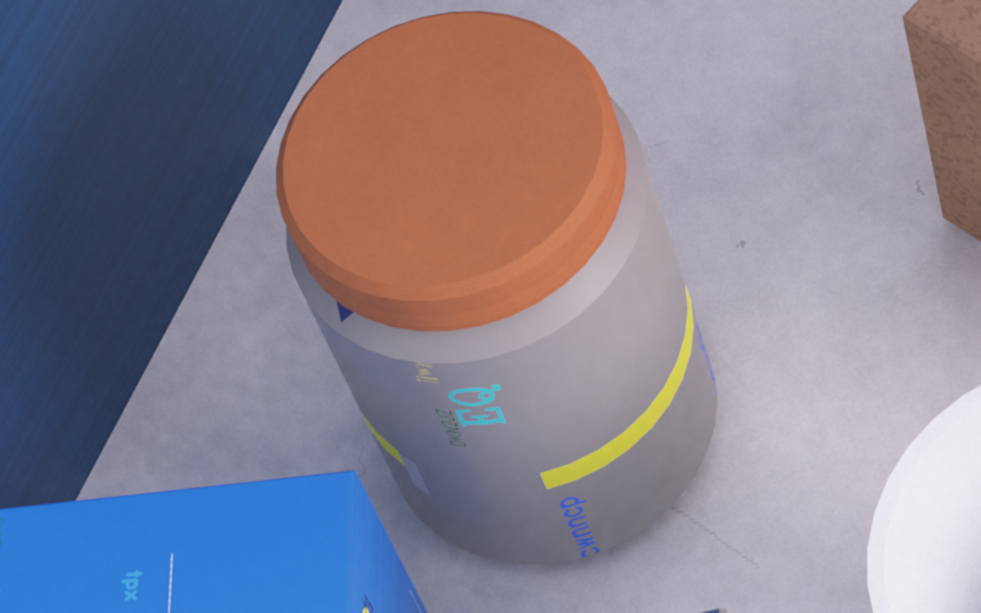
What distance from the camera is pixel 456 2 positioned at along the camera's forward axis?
32.66 inches

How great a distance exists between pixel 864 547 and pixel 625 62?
14.0 centimetres

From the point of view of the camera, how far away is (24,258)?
0.734m

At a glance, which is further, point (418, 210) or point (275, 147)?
point (275, 147)

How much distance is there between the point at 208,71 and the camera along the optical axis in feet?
2.578

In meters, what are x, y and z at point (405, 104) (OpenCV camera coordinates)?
(-0.016, -0.039, 0.680)

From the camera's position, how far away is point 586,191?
2.165 ft

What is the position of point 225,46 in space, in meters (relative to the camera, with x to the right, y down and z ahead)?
(-0.059, -0.058, 0.790)

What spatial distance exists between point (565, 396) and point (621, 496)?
0.044 m

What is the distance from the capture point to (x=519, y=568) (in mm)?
746

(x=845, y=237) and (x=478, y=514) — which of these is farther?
(x=845, y=237)

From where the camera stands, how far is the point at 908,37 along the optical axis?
28.02 inches

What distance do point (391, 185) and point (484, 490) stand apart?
0.076m

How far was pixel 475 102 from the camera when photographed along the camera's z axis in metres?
0.676

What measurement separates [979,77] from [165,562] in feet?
0.614

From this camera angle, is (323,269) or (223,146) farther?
(223,146)

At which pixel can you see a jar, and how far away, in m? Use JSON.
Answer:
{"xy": [498, 285], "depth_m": 0.655}

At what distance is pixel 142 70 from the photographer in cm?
75.9
